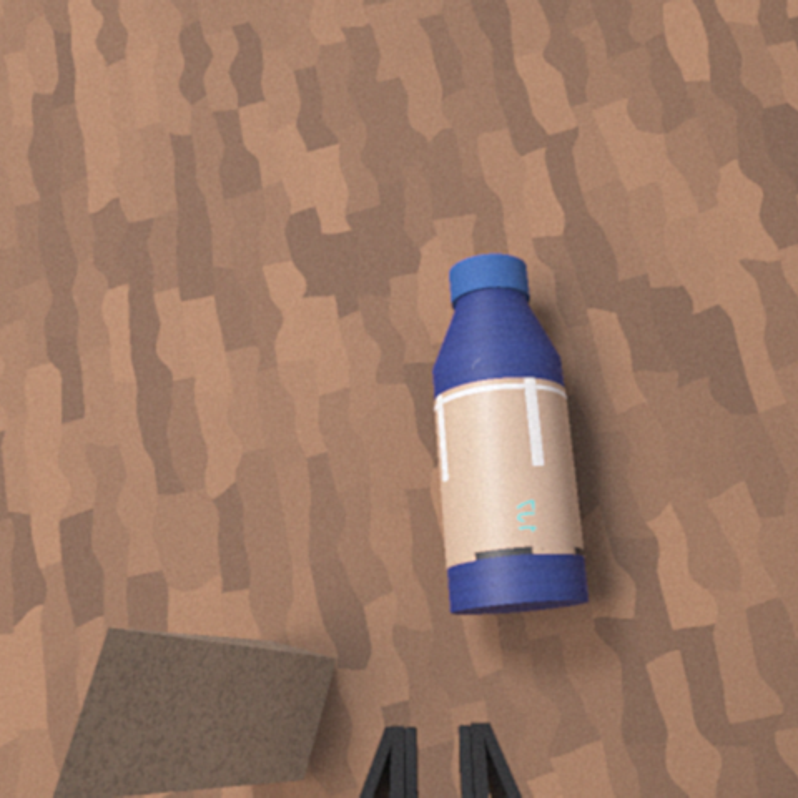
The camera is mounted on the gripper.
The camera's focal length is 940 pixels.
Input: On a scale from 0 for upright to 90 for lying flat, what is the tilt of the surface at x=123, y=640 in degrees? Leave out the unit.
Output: 13
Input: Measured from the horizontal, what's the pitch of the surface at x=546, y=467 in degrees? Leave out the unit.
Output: 40
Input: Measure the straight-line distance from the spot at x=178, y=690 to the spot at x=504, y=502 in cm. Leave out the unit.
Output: 11
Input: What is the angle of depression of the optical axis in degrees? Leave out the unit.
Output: 69
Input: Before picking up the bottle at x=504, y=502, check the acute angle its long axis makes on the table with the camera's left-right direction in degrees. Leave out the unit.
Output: 87
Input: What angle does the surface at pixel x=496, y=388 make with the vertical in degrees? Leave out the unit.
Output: 86
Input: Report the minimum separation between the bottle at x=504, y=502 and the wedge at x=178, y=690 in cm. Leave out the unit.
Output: 5
